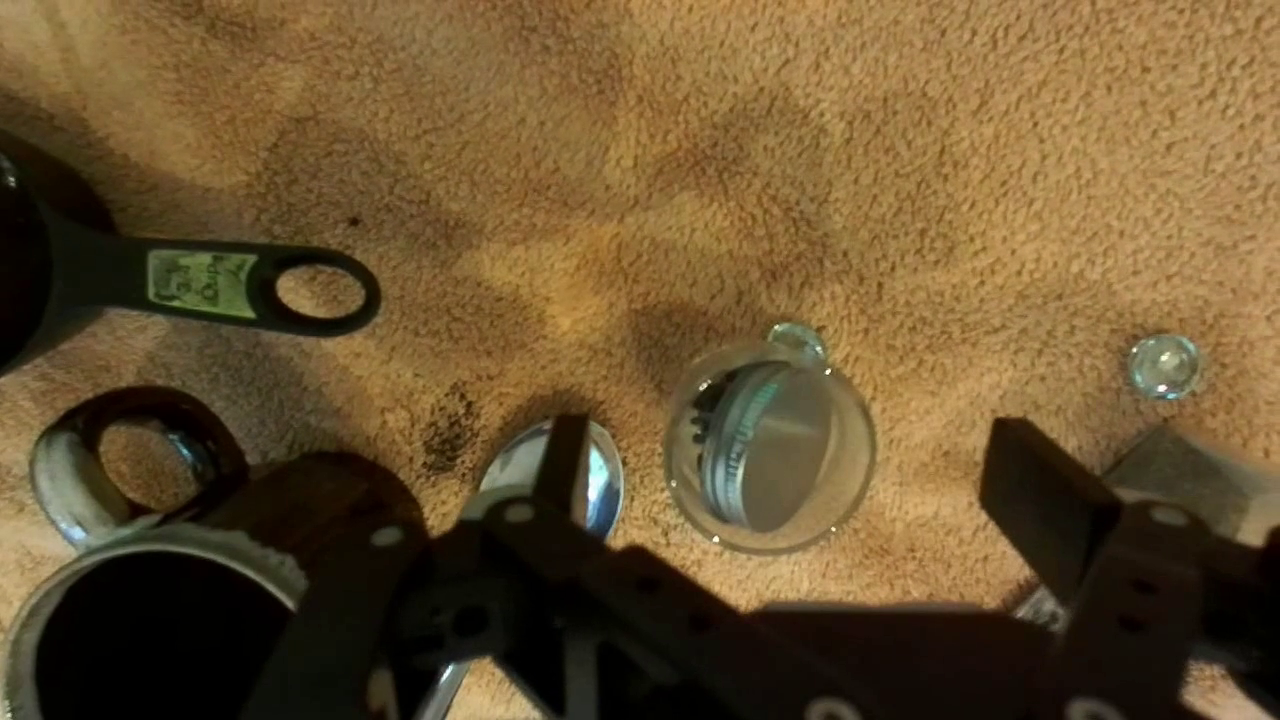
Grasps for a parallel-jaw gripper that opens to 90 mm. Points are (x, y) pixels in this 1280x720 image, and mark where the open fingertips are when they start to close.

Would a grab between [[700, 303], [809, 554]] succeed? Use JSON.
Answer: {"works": true}

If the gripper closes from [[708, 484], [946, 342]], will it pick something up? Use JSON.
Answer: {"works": false, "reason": "finger_hits_object"}

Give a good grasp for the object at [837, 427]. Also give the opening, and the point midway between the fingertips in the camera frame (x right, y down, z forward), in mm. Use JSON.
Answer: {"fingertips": [[634, 498], [883, 365]], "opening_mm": 79, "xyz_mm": [32, 20, 207]}

